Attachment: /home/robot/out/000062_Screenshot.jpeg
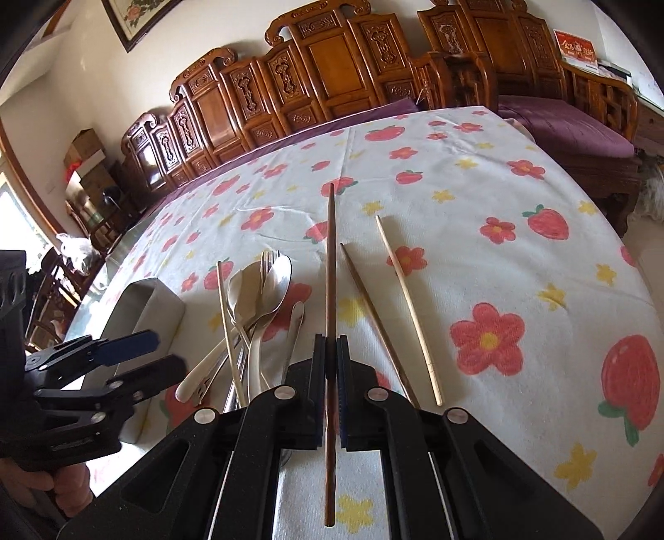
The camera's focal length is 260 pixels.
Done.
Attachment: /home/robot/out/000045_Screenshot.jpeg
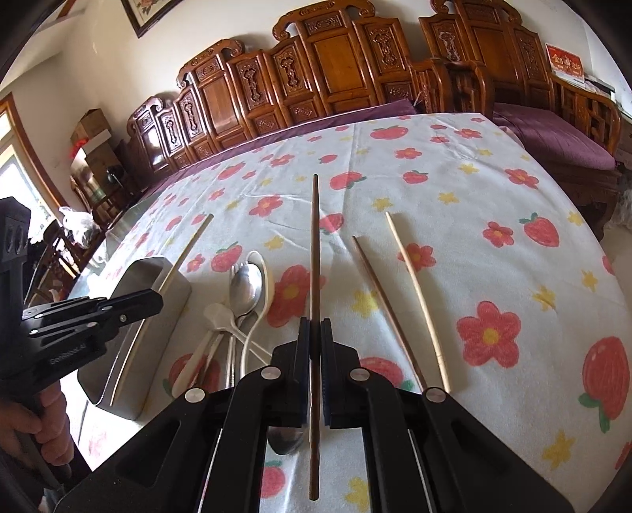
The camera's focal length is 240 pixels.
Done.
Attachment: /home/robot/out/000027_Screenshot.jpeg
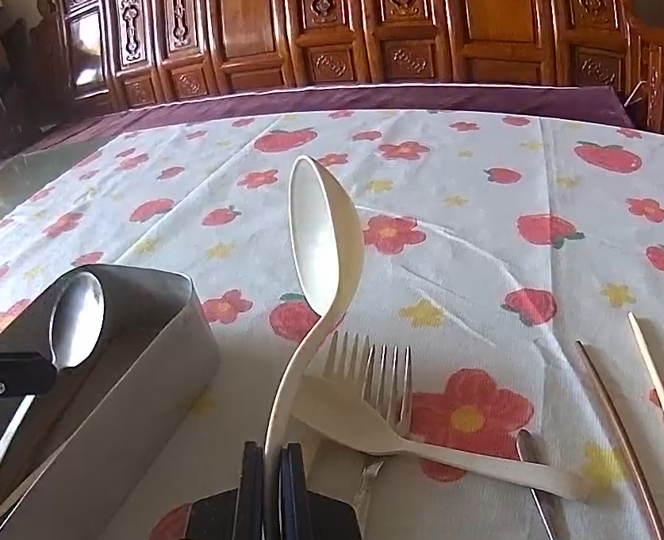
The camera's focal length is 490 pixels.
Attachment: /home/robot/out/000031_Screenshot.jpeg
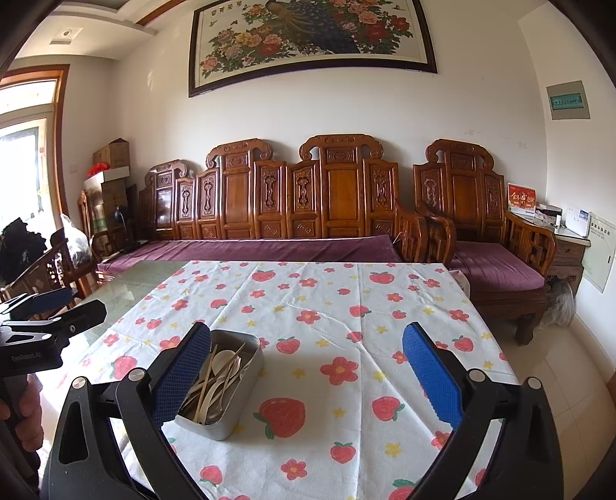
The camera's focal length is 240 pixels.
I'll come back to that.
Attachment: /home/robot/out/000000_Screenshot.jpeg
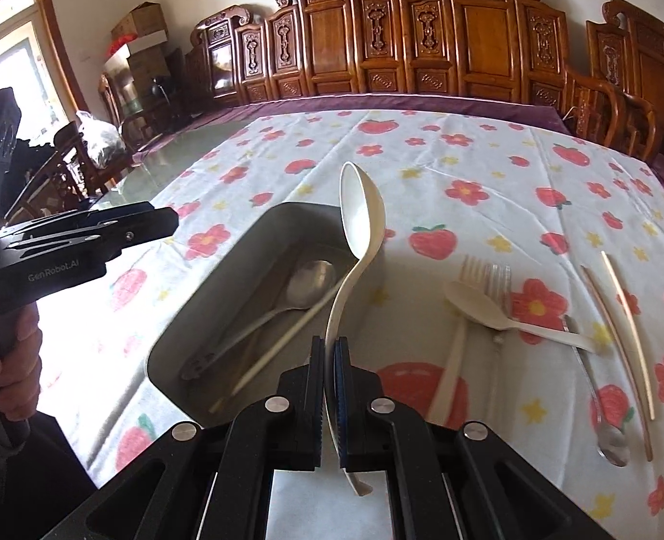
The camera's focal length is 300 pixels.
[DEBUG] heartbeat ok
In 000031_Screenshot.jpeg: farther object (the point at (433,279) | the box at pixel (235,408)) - the point at (433,279)
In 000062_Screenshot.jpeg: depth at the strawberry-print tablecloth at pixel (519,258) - 17.0 cm
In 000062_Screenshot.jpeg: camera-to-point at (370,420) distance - 7.2 cm
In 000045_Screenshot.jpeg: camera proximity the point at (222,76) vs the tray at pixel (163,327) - the tray at pixel (163,327)
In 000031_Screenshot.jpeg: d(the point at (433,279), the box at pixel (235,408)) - 65.8 cm
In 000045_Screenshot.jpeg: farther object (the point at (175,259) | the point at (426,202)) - the point at (175,259)
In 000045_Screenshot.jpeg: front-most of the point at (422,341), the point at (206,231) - the point at (422,341)
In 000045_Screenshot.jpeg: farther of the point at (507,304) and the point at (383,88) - the point at (383,88)
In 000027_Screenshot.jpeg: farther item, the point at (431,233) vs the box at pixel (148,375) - the point at (431,233)
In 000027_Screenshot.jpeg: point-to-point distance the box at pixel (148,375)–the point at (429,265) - 20.2 cm
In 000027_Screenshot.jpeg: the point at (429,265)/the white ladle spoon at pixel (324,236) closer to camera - the white ladle spoon at pixel (324,236)
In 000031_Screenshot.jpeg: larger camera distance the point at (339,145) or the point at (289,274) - the point at (339,145)
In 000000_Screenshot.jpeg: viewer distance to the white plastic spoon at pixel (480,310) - 22.0 cm
